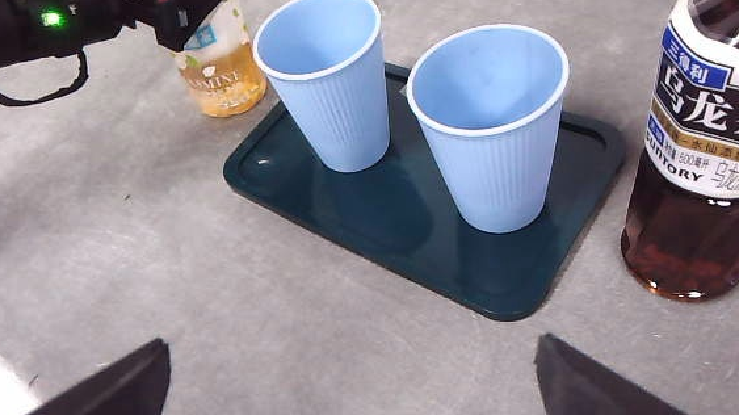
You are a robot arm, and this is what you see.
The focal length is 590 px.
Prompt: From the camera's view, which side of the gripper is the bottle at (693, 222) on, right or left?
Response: Right

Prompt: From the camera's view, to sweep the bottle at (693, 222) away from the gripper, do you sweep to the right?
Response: Yes

